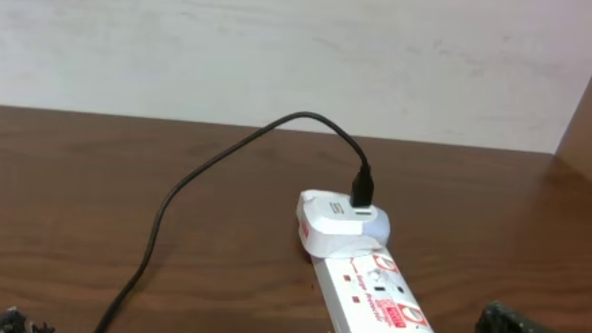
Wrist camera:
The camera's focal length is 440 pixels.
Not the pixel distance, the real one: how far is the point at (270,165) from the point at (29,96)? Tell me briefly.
Roughly 0.334 m in a straight line.

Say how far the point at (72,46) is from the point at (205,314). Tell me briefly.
About 0.405 m, straight-line.

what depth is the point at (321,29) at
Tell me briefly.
Roughly 0.585 m from the viewpoint.

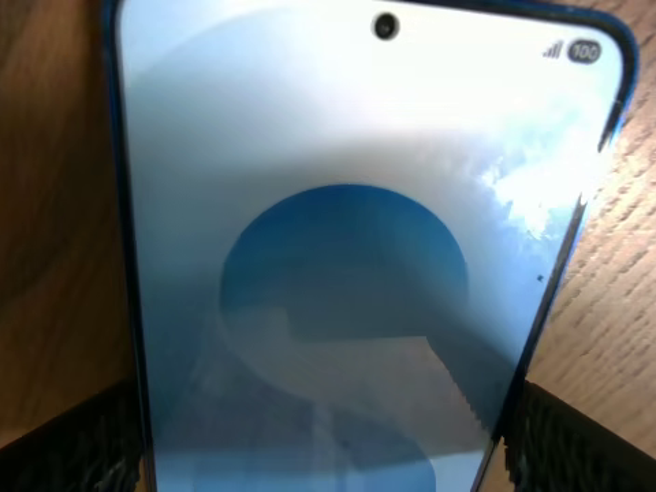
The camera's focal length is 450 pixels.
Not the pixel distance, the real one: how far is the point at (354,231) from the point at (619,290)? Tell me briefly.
Roughly 0.059 m in a straight line.

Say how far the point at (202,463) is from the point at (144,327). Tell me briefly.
About 0.037 m, straight-line.

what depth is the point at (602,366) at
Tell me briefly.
Roughly 0.101 m from the viewpoint.

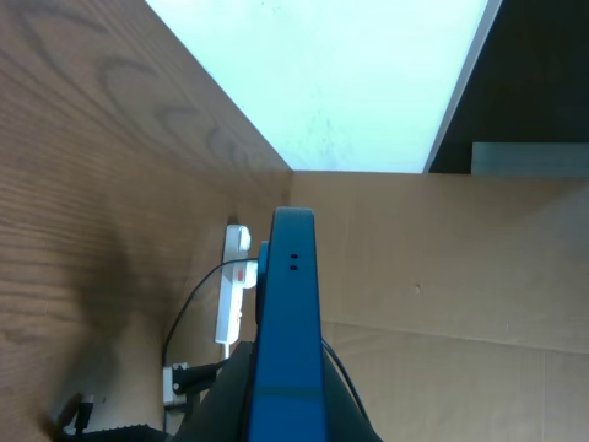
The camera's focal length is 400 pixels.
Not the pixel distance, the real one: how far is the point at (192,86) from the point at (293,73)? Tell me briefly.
Roughly 0.146 m in a straight line.

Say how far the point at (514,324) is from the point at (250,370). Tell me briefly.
About 1.032 m, straight-line.

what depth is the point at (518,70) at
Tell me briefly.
Roughly 0.698 m from the viewpoint.

